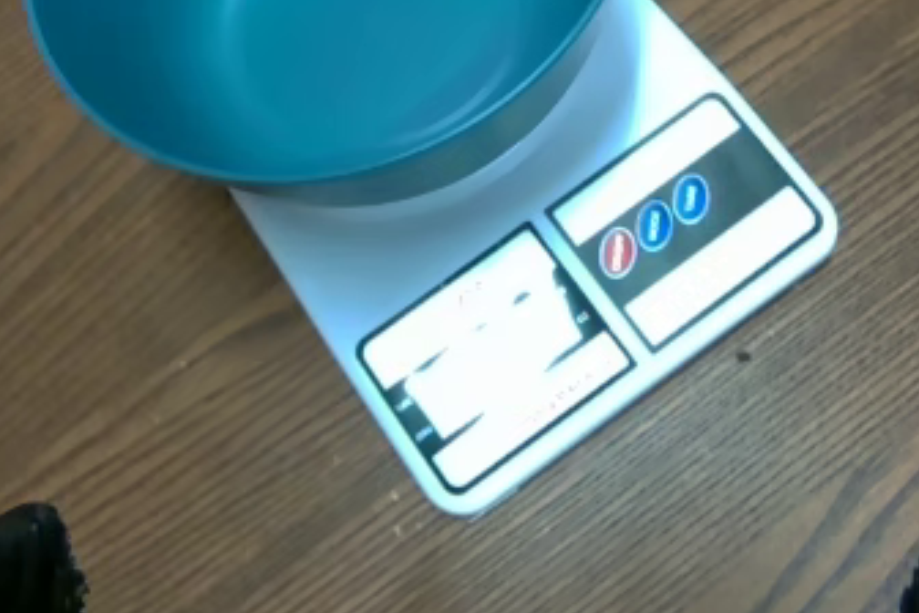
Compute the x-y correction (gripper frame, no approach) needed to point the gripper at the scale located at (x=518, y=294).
It's 0.3 centimeters to the right and 6.3 centimeters down.
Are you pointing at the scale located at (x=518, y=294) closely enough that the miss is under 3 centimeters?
No
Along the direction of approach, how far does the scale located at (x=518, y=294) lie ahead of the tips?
The scale located at (x=518, y=294): 16.9 centimeters.
